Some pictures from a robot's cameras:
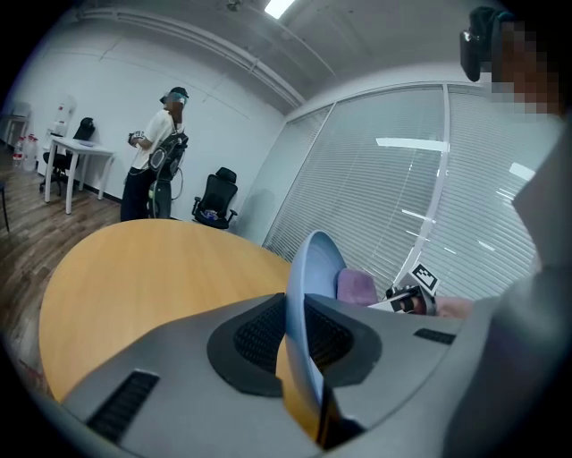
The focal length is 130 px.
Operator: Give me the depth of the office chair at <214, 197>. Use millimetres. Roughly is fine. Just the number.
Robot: 2003
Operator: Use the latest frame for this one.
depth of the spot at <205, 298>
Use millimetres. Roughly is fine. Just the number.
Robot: 296
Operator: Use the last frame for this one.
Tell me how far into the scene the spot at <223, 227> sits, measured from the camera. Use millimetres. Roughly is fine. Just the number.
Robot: 1887
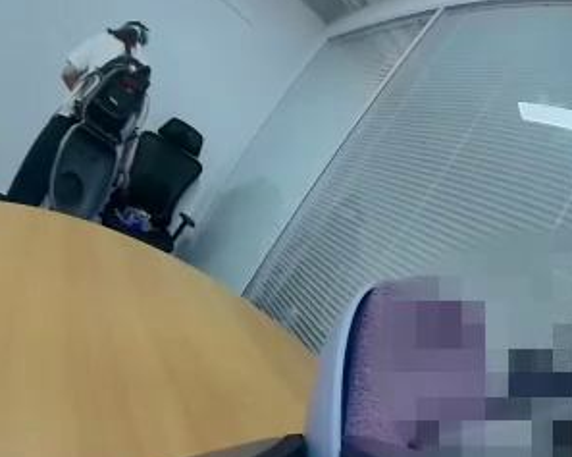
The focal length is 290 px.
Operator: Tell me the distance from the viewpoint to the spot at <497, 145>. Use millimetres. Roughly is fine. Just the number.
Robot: 750
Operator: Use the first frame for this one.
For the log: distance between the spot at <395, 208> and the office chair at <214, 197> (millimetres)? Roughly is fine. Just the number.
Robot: 2269
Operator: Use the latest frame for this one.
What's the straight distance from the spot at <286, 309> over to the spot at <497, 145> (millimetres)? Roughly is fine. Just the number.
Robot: 902
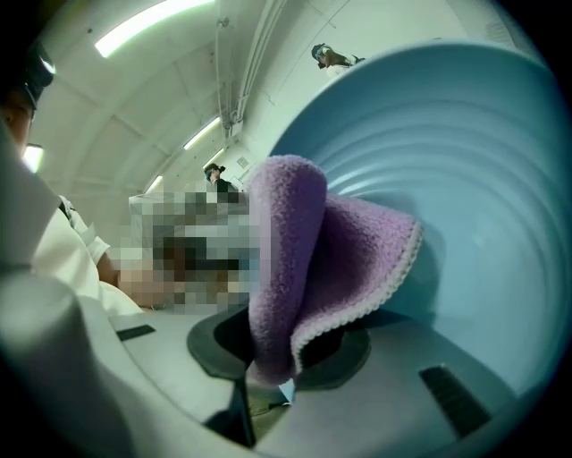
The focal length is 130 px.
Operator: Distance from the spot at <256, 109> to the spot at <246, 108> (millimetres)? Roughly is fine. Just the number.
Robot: 620
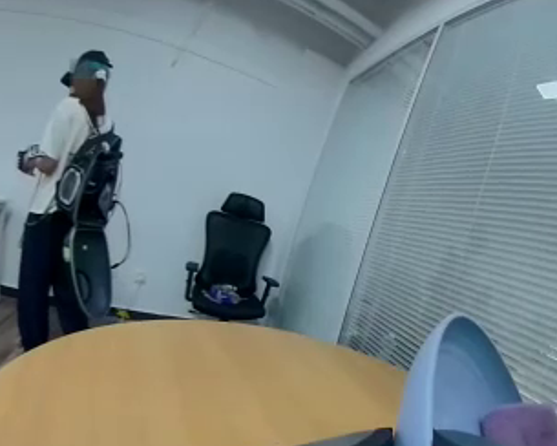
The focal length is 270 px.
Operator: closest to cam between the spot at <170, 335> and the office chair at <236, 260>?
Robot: spot at <170, 335>
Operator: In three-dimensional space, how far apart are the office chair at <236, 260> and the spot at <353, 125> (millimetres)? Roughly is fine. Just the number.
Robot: 1350
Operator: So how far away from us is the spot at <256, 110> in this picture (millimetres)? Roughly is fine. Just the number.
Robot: 2494
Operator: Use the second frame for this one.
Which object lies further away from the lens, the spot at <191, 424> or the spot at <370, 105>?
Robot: spot at <370, 105>
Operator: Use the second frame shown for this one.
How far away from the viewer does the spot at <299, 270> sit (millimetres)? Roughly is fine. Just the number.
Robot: 1128
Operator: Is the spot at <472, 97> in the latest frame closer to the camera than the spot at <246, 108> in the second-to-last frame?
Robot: Yes.
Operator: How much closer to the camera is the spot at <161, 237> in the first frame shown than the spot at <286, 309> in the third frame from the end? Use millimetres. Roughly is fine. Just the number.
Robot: 685
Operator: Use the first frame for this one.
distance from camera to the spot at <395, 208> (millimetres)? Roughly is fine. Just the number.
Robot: 581
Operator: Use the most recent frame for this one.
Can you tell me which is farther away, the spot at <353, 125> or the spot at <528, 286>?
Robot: spot at <353, 125>
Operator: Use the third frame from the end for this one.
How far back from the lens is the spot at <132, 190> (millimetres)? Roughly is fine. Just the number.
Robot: 2061
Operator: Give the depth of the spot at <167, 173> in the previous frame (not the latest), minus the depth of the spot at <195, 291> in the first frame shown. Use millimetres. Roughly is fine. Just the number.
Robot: 3580
